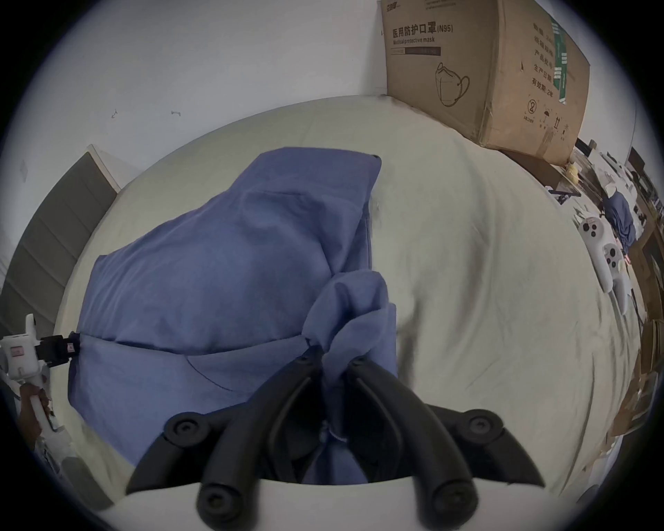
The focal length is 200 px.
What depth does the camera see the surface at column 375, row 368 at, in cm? 7.9 centimetres
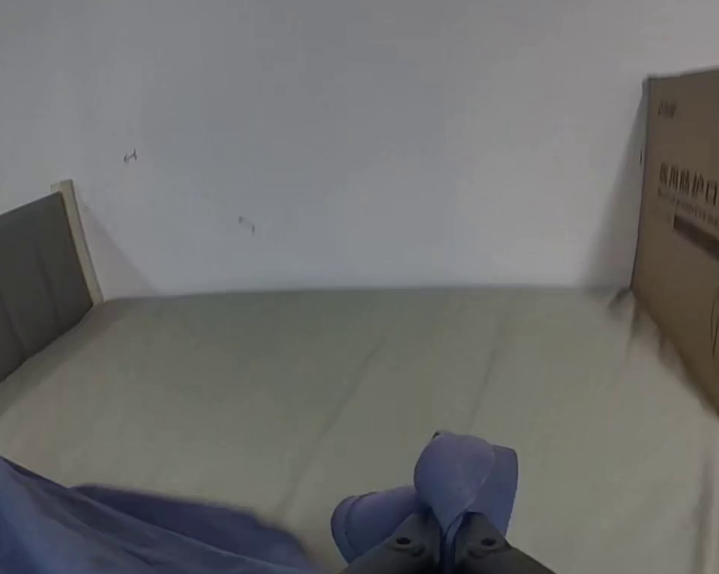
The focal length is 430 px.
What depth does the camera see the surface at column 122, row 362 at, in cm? 81.3 centimetres
